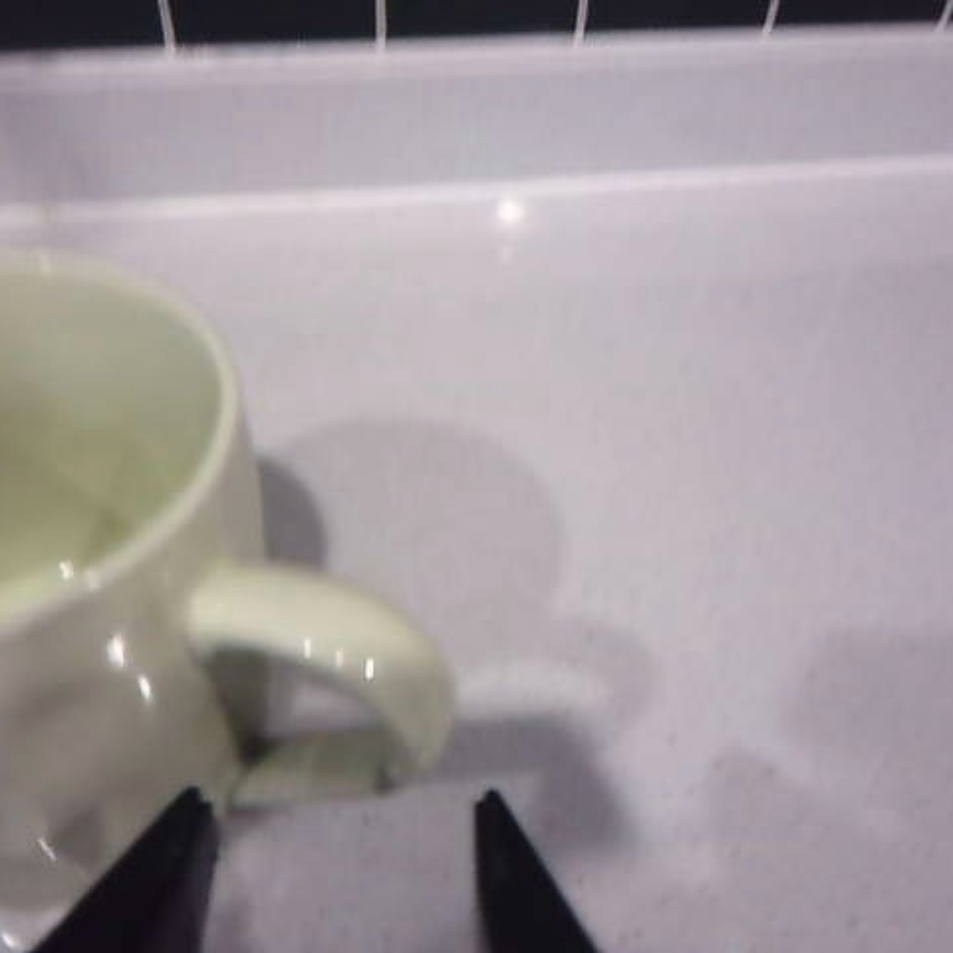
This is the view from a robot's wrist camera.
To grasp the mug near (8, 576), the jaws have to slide left.
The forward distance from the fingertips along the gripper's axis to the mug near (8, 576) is 4.0 inches.
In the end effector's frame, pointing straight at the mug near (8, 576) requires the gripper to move down.
